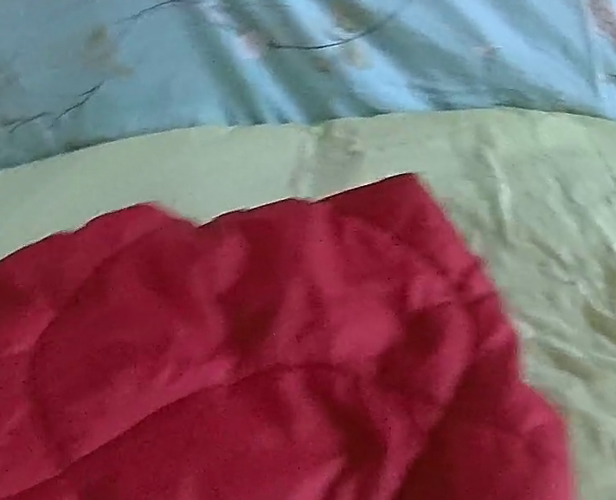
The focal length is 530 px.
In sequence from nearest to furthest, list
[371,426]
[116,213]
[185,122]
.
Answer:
1. [371,426]
2. [116,213]
3. [185,122]

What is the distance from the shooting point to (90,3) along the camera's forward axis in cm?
49.7

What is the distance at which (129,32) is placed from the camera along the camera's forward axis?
0.52 metres

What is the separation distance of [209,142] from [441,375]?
1.389 feet

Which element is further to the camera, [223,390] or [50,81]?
[50,81]

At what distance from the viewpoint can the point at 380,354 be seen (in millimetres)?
216

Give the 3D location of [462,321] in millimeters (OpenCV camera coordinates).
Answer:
(70, 29, 232)

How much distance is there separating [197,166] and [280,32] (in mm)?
166

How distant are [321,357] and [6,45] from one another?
1.762 ft

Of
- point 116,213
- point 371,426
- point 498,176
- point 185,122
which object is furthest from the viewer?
point 185,122

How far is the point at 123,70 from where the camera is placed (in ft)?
1.77

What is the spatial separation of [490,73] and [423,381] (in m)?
0.44

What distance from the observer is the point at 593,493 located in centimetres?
21.4

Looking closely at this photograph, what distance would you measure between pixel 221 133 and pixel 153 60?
11.1 cm

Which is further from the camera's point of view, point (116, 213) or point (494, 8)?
point (494, 8)

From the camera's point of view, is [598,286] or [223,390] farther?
[598,286]

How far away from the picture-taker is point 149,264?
265 millimetres

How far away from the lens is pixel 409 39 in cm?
52.4

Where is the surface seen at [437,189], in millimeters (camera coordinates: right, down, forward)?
(114, -57, 464)

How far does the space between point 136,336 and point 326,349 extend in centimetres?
8.3

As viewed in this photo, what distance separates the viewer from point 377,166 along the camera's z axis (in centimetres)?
50.0

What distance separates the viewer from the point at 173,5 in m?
0.51

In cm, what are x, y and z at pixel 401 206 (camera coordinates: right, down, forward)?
(5.2, -2.6, 29.5)
